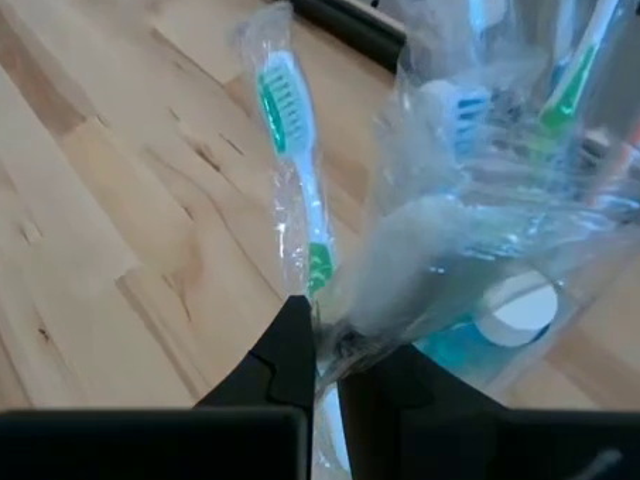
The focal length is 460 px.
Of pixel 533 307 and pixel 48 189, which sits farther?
pixel 48 189

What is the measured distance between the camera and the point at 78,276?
0.945ft

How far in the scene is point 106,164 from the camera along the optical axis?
13.06 inches

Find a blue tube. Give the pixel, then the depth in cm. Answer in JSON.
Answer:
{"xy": [506, 321], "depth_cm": 15.5}

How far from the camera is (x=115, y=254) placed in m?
0.293

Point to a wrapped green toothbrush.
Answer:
[301, 236]

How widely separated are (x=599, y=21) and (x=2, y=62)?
0.475 m

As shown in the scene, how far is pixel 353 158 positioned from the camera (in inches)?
12.30

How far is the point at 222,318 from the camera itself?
0.266m

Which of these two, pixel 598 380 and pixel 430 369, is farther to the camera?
pixel 598 380

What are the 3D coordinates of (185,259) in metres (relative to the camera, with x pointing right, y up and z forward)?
(-0.086, -0.012, 0.287)

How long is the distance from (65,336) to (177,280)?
76mm

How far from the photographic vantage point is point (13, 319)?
276 mm

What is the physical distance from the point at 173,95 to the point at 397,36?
0.180m

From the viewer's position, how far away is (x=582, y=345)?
24.3 cm

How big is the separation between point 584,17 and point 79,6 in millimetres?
456

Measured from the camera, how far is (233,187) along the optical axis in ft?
1.018

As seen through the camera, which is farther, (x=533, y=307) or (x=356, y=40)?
(x=356, y=40)

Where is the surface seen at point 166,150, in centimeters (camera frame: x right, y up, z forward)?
(-11.5, 6.7, 33.3)
